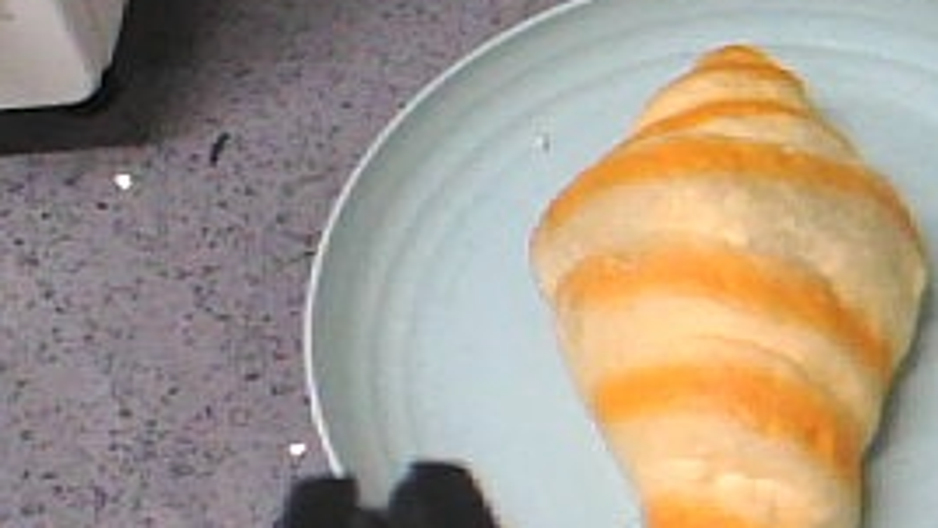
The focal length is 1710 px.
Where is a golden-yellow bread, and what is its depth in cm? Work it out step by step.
Pixel: (726, 267)
Opposite edges: (600, 423), (925, 286)
Size in pixels = sqrt((925 - 600)^2 + (423 - 286)^2) = 353 px
Real size: about 7.6 cm
Depth = focal length * real size / size in pixels = 1710 * 7.6 / 353 = 36.8 cm
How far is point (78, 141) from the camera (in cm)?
48.3
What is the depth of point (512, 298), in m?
0.410
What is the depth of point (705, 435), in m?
0.339
